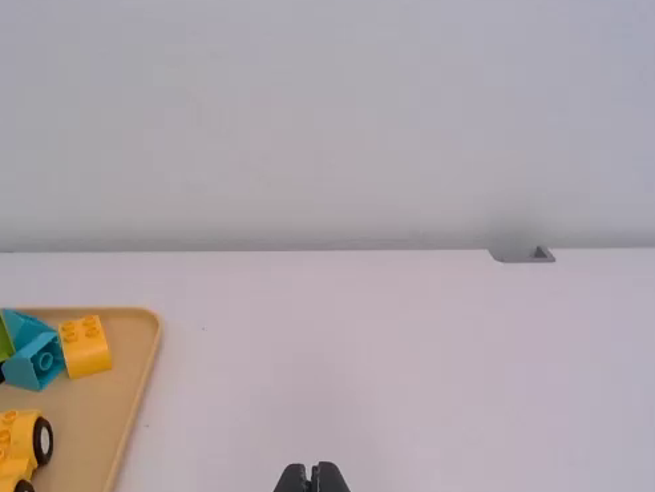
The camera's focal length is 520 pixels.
To fit around the yellow block, the fingers should spread 3.1 cm.
